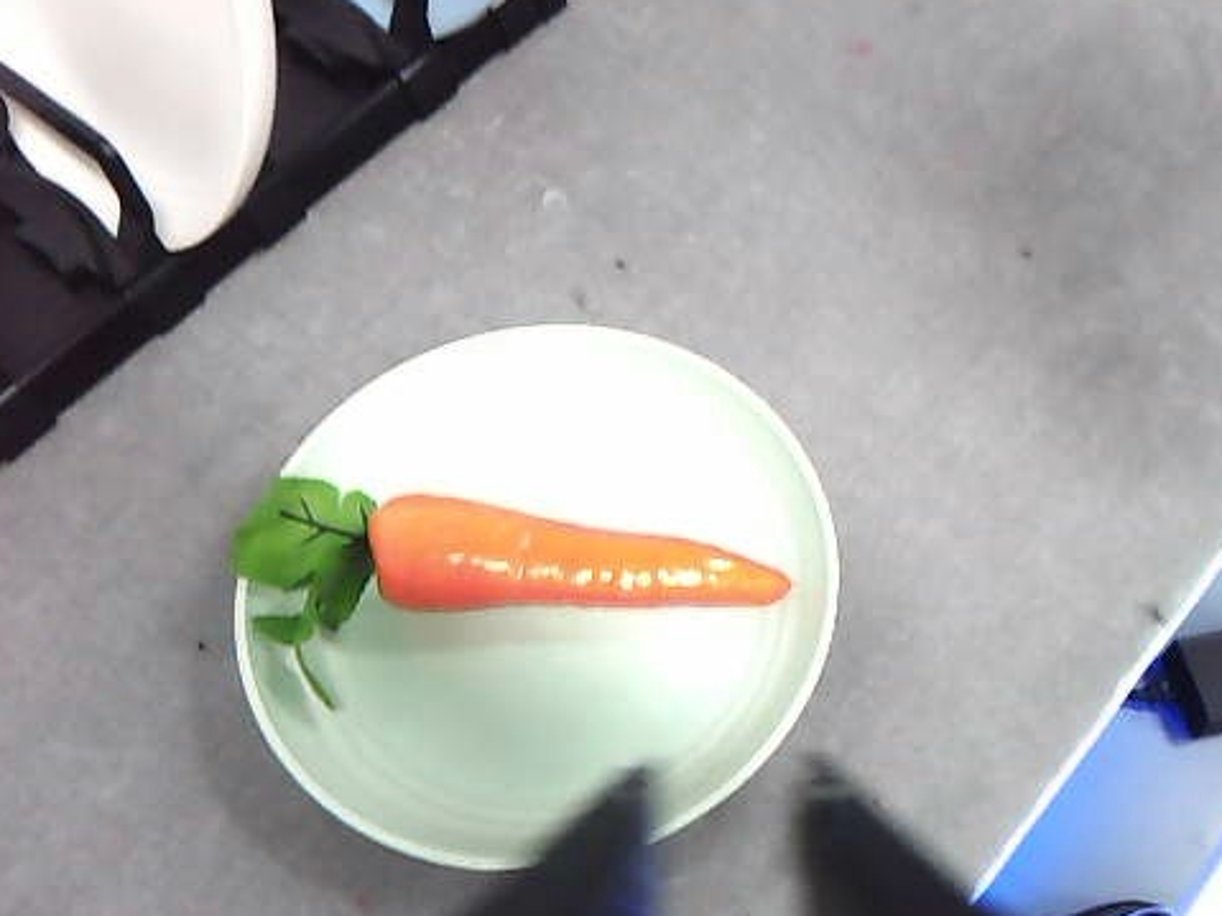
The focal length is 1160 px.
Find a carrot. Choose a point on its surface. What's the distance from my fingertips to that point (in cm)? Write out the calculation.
Where the fingertips would meet: at (727, 794), depth ≈ 13.3 cm
Carrot: at (445, 552), depth ≈ 37.0 cm
Forward = object depth − fingertip depth = 37.0 − 13.3 = 23.7 cm
Right of the fingertips ≈ -9.0 cm
Down from the fingertips ≈ -2.9 cm
Distance = √(forward² + right² + down²) = √(23.7² + (-9.0)² + (-2.9)²) = 25.5 cm
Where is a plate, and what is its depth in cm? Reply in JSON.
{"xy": [485, 723], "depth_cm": 38.6}
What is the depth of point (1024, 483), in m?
0.42
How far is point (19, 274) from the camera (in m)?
0.47
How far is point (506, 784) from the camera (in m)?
0.38
